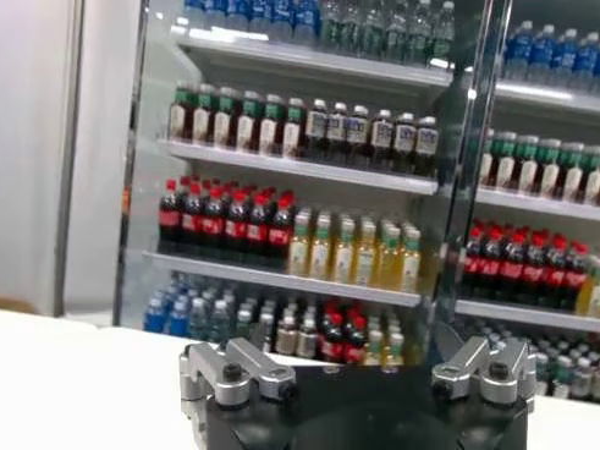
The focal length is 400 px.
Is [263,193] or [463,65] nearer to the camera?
[463,65]

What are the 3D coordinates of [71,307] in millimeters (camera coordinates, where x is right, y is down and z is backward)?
(-1108, 402, -2024)

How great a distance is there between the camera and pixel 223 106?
1.283 metres

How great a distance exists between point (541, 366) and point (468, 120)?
824mm

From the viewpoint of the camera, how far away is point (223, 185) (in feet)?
4.828

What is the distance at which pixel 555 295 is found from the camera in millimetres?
1258

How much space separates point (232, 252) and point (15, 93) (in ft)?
4.556

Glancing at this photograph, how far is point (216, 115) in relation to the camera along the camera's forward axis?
1.281 meters

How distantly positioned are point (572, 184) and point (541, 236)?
0.191m

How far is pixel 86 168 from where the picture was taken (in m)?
1.929

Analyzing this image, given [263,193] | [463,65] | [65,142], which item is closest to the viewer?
[463,65]

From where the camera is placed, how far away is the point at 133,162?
3.927 feet

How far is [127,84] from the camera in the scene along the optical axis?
1862mm

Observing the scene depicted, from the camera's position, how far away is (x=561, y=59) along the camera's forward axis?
3.994ft

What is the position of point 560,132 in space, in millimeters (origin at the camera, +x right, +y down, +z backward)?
(963, -341, -1424)

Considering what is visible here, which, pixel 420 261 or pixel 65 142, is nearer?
pixel 420 261

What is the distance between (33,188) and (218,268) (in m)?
1.236

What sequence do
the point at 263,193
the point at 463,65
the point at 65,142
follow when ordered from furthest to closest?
1. the point at 65,142
2. the point at 263,193
3. the point at 463,65

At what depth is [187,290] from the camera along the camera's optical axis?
1478mm

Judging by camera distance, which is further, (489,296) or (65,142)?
(65,142)

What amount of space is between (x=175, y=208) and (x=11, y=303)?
1.317 meters

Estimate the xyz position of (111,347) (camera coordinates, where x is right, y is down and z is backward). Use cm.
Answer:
(-24.4, 16.0, -53.7)

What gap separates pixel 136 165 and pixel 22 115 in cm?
105.6
